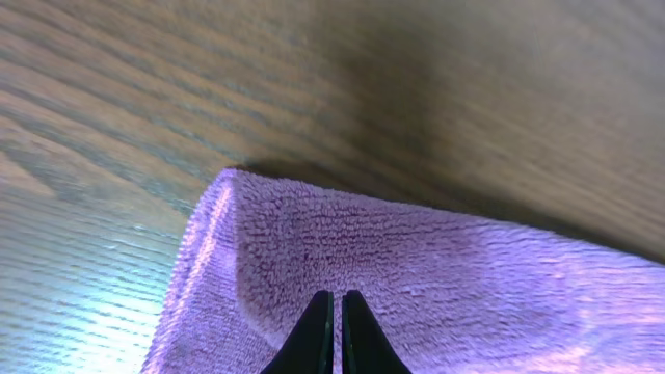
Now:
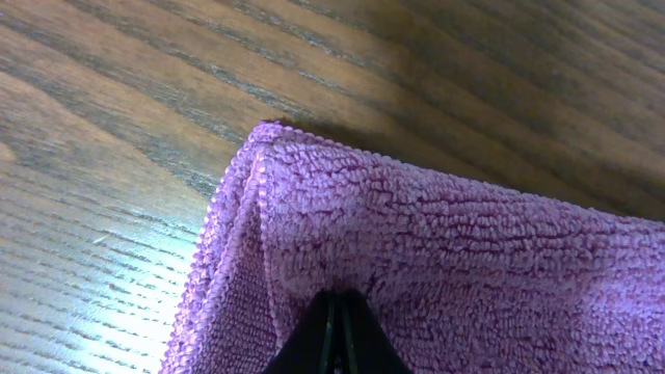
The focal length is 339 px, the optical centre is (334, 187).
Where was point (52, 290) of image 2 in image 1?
[79, 283]
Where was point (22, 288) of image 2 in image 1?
[57, 282]
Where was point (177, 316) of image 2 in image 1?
[168, 293]
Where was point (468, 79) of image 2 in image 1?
[351, 137]
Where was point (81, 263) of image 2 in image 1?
[100, 263]
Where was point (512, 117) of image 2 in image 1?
[380, 159]
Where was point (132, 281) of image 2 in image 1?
[135, 273]
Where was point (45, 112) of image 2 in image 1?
[77, 165]
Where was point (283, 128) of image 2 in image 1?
[238, 171]
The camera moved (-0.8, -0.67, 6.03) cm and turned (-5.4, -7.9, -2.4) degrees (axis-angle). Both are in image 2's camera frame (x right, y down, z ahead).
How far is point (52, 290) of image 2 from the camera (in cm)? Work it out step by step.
Match in image 1: (79, 283)
Lens distortion: small
With the camera's turn undone = (79, 283) rotated by (5.4, 7.9, 2.4) degrees = (147, 234)
Shift in x = 147 - 52 = 95 px
Pixels from centre = 147 - 334 = -187 px
Depth = (focal length * move right - pixels from centre * move ahead) / shift = (339 * (-0.8) - (-187) * 6.03) / 95 = (-271.2 - (-1127.61)) / 95 = 856.41 / 95 = 9.0 cm
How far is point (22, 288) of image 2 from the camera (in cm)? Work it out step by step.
Match in image 1: (57, 282)
Lens distortion: small
With the camera's turn undone = (57, 282) rotated by (5.4, 7.9, 2.4) degrees = (129, 232)
Shift in x = 129 - 22 = 107 px
Pixels from centre = 129 - 334 = -205 px
Depth = (focal length * move right - pixels from centre * move ahead) / shift = (339 * (-0.8) - (-205) * 6.03) / 107 = (-271.2 - (-1236.15)) / 107 = 964.95 / 107 = 9.0 cm
